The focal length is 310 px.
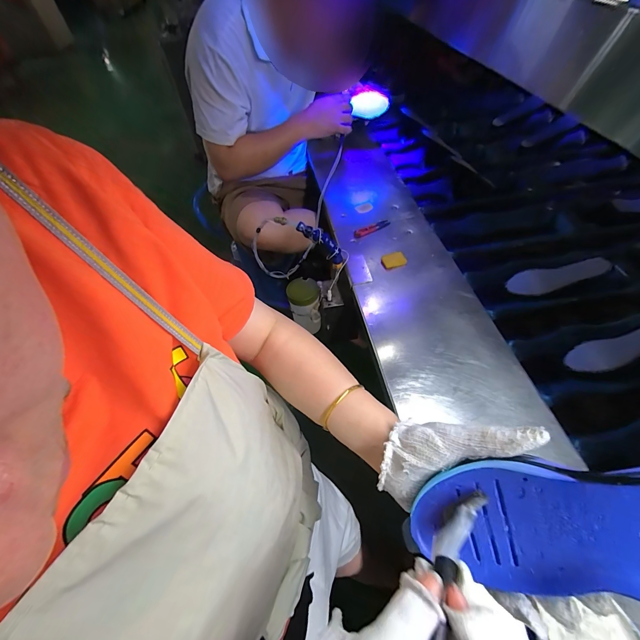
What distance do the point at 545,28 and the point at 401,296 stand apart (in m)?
0.439

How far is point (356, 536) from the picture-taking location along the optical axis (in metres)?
0.598

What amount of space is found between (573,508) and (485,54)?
0.636 metres

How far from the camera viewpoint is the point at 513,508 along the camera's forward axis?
0.230 metres

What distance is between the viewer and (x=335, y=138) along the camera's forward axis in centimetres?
106.2

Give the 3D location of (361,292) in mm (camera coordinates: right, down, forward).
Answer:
(89, -59, 674)

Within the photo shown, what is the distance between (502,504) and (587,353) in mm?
512

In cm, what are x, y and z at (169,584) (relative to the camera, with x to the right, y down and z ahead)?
(-8.4, 14.7, 17.3)

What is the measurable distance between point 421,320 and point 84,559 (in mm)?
580

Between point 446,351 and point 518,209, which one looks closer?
point 446,351

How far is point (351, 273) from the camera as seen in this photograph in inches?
27.29

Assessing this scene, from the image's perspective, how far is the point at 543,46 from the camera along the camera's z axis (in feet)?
1.398

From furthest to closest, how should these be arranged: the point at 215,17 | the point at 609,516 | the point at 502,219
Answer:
the point at 502,219 → the point at 215,17 → the point at 609,516

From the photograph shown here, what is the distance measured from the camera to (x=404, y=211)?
828 mm

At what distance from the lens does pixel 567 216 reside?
85.9 centimetres

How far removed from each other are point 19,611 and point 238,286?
0.783 ft

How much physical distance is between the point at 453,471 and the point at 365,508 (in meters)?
0.405

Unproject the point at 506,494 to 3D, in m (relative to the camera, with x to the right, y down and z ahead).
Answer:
(0.140, 0.131, 0.233)

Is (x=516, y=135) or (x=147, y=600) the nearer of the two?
(x=147, y=600)

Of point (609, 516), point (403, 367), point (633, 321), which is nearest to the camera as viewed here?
point (609, 516)

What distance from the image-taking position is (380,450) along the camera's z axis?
298 mm

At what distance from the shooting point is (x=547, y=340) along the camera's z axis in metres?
0.634

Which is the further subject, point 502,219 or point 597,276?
point 502,219
